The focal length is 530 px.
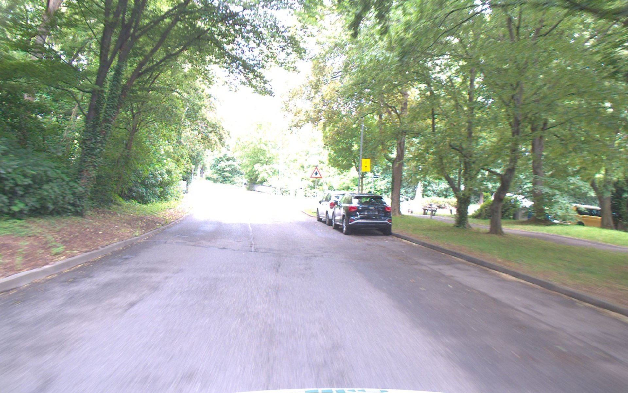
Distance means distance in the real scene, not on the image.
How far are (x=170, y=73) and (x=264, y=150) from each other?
48250mm

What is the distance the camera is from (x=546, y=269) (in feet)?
34.1

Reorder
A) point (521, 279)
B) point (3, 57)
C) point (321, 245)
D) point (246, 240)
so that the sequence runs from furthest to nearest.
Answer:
point (246, 240) → point (321, 245) → point (3, 57) → point (521, 279)

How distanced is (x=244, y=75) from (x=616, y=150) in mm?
13446

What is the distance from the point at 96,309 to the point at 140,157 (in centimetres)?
2139

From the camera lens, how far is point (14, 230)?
1147 cm

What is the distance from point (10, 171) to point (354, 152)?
2827 cm

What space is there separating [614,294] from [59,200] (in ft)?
43.3

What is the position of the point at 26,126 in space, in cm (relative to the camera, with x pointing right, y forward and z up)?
(-1141, 2060, 247)

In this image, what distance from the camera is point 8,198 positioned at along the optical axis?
1190 cm

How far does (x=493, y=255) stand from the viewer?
1271 centimetres

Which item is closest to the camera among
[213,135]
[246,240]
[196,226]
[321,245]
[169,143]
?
[321,245]

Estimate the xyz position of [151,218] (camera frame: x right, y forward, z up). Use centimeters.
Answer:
(-742, 2342, -106)

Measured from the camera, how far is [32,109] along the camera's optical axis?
73.1ft

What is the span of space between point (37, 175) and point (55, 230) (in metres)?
1.36

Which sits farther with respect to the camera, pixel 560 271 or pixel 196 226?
pixel 196 226

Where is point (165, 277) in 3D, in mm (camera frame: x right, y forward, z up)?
(-2795, 9579, -1458)

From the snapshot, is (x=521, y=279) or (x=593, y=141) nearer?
(x=521, y=279)

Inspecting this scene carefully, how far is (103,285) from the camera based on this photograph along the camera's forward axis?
8.63 m

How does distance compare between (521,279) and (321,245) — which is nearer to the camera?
(521,279)

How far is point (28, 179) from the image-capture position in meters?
12.6

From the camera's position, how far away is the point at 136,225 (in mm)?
19441

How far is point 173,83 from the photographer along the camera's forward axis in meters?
26.1
